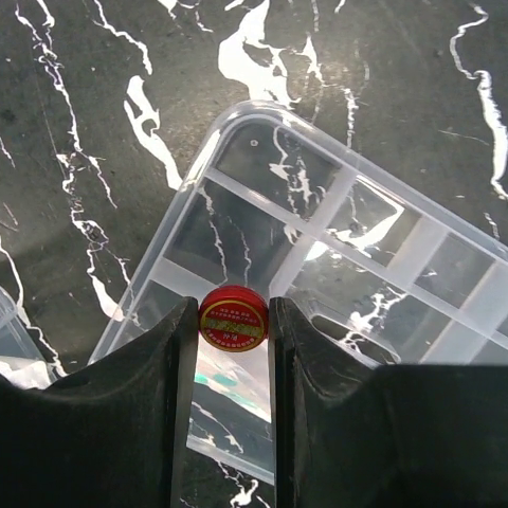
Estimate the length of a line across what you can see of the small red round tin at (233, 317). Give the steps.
Real span ≈ 2.4 cm
Edges: (233, 285), (233, 351)
Span in pixels = 351 - 285 = 66 px
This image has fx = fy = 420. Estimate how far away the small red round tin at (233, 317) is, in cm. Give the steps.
Distance from the camera = focal length × real span / span in pixels = 420 × 2.4 / 66 = 15.3 cm
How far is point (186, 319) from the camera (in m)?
0.12
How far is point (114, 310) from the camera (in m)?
0.21
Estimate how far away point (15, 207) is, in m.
0.19
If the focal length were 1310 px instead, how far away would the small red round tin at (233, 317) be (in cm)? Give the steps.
Distance from the camera = focal length × real span / span in pixels = 1310 × 2.4 / 66 = 47.6 cm
